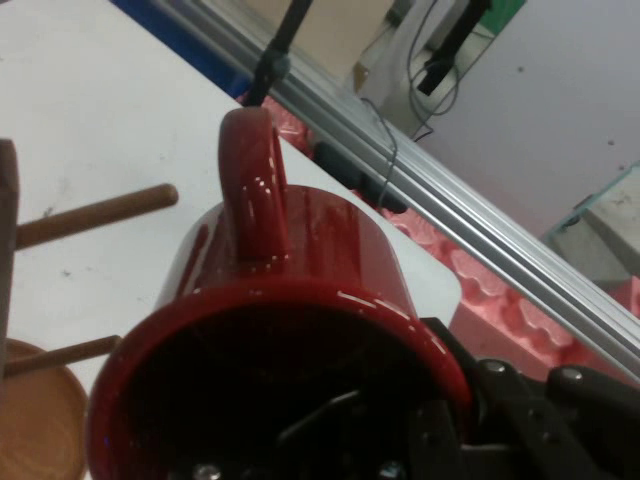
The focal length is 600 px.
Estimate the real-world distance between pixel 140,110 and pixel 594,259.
60.5 inches
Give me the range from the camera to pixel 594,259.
71.0 inches
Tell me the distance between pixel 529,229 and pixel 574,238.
31.5 inches
